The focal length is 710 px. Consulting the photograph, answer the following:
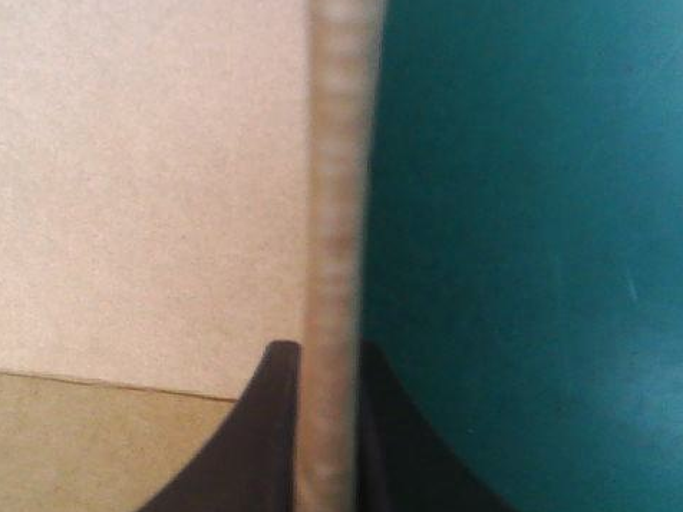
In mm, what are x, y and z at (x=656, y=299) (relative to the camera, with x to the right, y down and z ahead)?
(79, 11, 184)

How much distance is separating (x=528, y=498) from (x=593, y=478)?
2.0cm

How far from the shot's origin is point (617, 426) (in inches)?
7.67

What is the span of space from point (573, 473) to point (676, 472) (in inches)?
1.01

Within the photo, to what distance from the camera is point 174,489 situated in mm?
77

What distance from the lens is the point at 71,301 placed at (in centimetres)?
19.0

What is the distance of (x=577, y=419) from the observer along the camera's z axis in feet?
0.654

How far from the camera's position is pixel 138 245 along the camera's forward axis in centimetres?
18.2

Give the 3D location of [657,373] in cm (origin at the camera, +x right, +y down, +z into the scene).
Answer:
(8.0, 3.0, 18.8)

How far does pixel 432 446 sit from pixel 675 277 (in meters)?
0.118

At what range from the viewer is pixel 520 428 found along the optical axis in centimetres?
20.7

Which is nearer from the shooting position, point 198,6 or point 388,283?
point 198,6

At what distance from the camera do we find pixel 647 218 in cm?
18.1

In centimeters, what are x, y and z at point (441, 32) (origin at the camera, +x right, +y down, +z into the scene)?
(2.8, -6.2, 19.4)

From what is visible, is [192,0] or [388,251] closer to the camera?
[192,0]

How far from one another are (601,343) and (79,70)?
15.0cm

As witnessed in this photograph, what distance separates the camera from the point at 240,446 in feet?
0.284

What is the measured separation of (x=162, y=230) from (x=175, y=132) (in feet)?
0.085

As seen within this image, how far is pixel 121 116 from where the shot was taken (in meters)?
0.171
